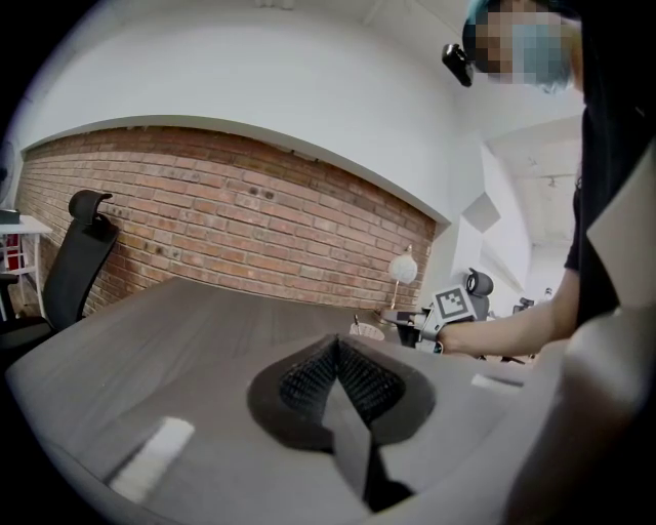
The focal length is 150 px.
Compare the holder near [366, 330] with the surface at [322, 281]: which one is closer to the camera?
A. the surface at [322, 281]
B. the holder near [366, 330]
B
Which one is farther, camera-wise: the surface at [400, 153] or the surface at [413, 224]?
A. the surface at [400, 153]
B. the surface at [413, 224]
B
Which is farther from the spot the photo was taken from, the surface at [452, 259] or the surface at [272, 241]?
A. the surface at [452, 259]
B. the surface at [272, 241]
A
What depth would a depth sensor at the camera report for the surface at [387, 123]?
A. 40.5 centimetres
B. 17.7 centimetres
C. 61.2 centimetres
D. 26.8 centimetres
C
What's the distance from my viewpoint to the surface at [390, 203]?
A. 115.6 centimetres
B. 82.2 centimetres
B
